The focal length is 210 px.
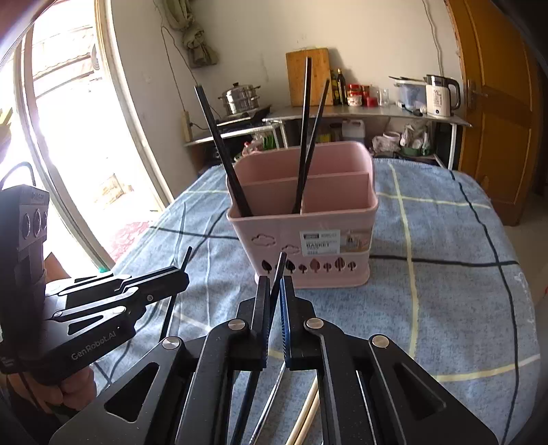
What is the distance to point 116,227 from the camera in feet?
7.12

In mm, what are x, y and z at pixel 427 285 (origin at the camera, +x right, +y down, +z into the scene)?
(185, 67, 196)

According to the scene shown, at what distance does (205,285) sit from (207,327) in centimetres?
6.5

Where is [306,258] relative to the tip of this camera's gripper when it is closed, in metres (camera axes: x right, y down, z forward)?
(0.035, -0.006, 0.091)

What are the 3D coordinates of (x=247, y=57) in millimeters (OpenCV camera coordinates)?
(-190, -1317, 1200)

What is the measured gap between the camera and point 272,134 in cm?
120.4

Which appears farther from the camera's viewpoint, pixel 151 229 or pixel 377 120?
pixel 377 120

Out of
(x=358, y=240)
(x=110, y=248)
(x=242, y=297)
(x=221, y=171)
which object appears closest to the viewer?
(x=358, y=240)

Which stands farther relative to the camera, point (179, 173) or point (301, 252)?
point (179, 173)

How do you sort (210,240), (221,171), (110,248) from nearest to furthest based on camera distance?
1. (210,240)
2. (221,171)
3. (110,248)

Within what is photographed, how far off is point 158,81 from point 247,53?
69.6cm

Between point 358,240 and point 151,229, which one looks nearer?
point 358,240

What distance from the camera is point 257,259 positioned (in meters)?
0.24

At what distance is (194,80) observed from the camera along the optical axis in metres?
1.25

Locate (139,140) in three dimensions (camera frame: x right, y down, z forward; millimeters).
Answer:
(-869, -584, 1085)

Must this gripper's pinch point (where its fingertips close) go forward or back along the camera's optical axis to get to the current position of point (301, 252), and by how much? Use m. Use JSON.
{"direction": "forward", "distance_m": 0.086}

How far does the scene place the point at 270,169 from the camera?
0.25 meters

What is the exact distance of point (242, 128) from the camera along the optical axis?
1163 mm

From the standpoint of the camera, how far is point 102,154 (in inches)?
88.83

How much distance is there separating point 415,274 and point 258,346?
23.3 cm

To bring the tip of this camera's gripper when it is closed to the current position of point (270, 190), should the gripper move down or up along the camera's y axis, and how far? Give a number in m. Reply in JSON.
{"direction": "up", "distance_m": 0.078}

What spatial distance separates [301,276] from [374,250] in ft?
0.36

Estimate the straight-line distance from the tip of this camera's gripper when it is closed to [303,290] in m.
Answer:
0.13

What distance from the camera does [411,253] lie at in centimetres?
24.0

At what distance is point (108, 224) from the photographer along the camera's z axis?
2343mm

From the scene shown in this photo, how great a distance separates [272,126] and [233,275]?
40.04 inches

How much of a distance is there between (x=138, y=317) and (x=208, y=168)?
1.55 metres
